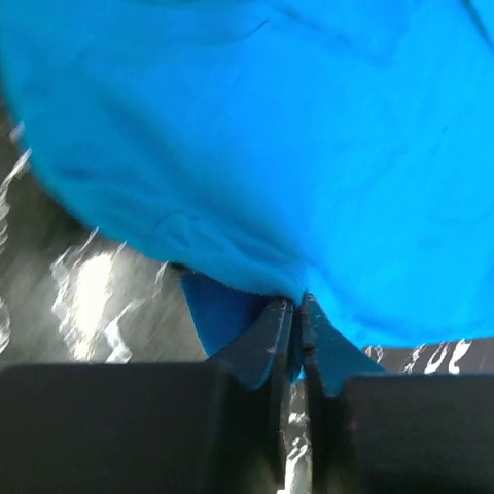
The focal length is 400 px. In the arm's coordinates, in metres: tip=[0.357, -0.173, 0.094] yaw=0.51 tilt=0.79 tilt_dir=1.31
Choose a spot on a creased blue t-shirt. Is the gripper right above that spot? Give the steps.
Creased blue t-shirt: pixel (409, 162)
Where the gripper would land: (227, 256)
Error right in the picture ≈ 0.145 m
Error up in the picture ≈ 0.036 m
Picture right, in the arm's axes = (cos(yaw), sin(yaw)) = (cos(0.51), sin(0.51)) = (0.873, 0.488)
Picture up, in the arm's axes = (-sin(yaw), cos(yaw)) = (-0.488, 0.873)
Move = error right × picture right + error up × picture up = 0.145 × (0.873, 0.488) + 0.036 × (-0.488, 0.873) = (0.109, 0.102) m
Target = tip + move = (0.357, -0.173) + (0.109, 0.102) = (0.466, -0.071) m
Distance to move = √(0.109² + 0.102²) = 0.149 m
Lined up (within 0.02 m)? 0.149 ≥ 0.02, so no
